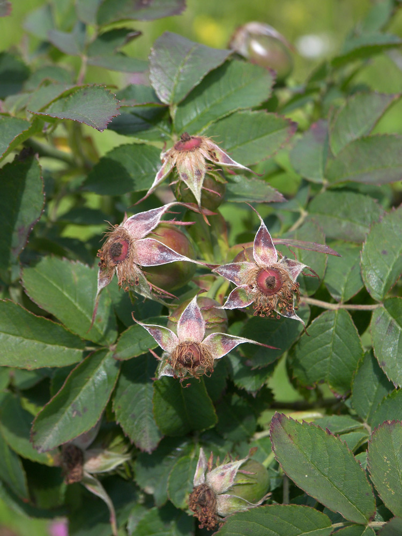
From the image, estimate how long the green leaf seen at column 323, row 467 really is. (Unit: centimetres)
Answer: ~3.5 cm.
How long is the dried flower head seen at column 192, row 344? (Unit: centimetres)
Answer: ~3.5 cm.
